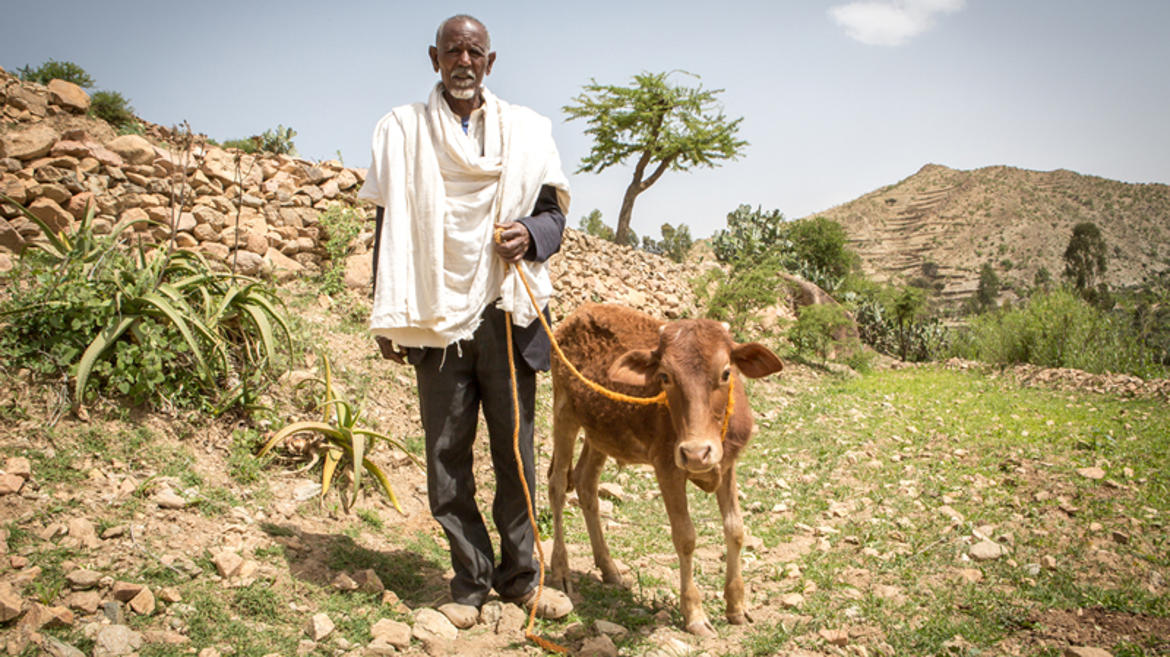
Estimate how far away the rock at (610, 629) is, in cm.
344.7
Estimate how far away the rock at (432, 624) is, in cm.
328.3
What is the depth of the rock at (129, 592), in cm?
301.4
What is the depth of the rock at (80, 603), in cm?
293.9
